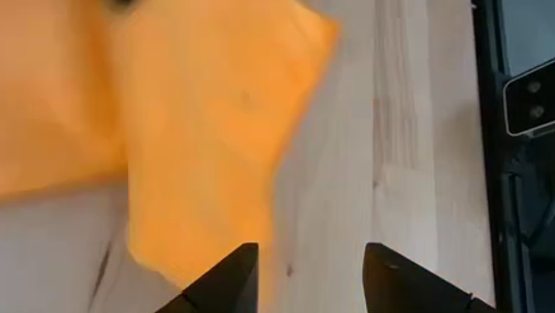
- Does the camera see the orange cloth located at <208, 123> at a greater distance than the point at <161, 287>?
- yes
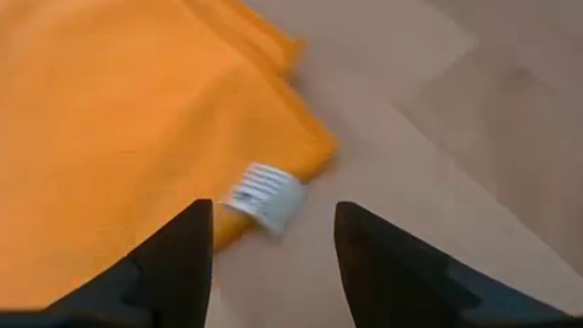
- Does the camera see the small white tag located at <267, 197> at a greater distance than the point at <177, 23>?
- no
